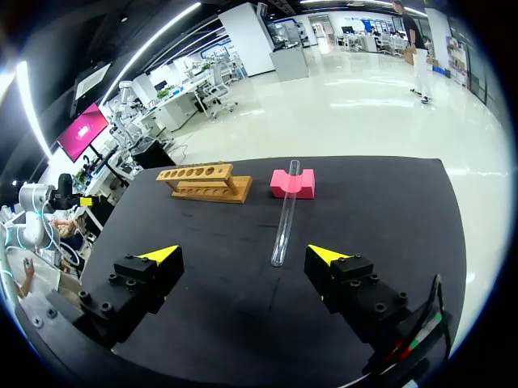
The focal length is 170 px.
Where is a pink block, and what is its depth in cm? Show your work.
Pixel: (301, 185)
Edge pixels: (270, 184), (314, 184)
Size in the image = 314 - 270 = 44 px
Real size: about 8.1 cm
Distance from the camera = focal length * real size / size in the image = 170 * 8.1 / 44 = 31.3 cm
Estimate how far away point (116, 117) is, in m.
2.042
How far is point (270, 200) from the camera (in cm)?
34.4
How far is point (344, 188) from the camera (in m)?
0.292
